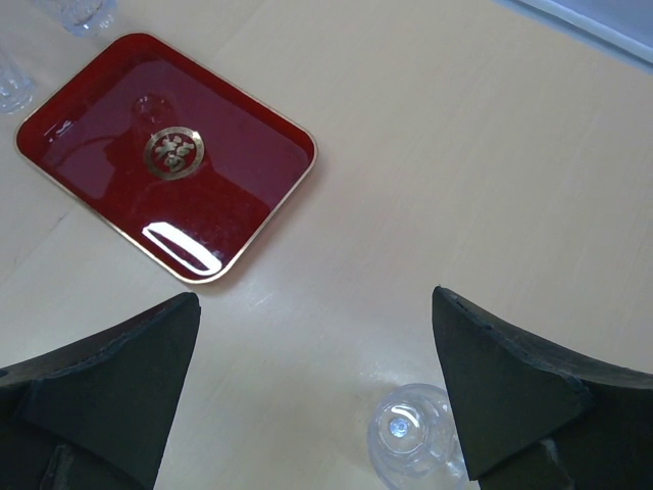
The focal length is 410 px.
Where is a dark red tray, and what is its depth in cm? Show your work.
Pixel: (182, 160)
Edge pixels: (107, 221), (220, 78)
Size in pixels = √((220 - 107)² + (221 - 78)²) = 182 px
True size ≈ 16.8 cm
Depth = focal length · true size / size in pixels = 410 · 16.8 / 182 = 37.8 cm
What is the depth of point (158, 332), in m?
0.11
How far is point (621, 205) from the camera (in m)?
0.36
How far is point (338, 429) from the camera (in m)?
0.30
